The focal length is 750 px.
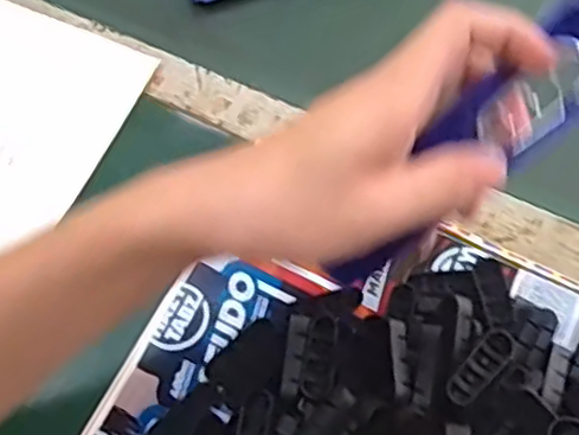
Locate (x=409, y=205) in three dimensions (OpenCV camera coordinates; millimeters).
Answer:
(44, -4, 278)

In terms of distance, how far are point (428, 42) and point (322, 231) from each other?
7.9cm

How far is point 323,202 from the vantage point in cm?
27.0

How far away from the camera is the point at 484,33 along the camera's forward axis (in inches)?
11.12

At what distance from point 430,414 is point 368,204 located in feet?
0.499

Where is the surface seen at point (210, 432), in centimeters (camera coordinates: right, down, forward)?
(-4.2, 11.4, 39.3)

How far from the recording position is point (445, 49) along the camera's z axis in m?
0.275

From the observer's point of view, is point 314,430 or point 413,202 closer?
point 413,202

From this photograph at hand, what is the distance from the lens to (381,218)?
0.276 meters

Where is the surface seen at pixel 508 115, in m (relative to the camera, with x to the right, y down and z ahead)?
(0.090, -0.042, 0.311)

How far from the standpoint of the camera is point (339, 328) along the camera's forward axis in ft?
1.364

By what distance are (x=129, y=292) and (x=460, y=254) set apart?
0.733ft

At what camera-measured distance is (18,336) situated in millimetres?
298

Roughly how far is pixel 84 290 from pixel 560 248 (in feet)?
0.988

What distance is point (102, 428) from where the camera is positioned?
0.412 m

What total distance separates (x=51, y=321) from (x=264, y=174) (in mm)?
107

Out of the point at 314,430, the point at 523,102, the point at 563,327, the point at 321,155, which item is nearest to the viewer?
the point at 321,155

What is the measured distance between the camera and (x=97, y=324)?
0.310m

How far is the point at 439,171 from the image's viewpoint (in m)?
0.284

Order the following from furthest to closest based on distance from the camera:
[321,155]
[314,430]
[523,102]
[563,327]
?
[563,327] → [314,430] → [523,102] → [321,155]

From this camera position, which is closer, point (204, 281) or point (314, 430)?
point (314, 430)

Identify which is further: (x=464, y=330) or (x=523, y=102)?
(x=464, y=330)

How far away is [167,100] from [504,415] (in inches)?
11.58
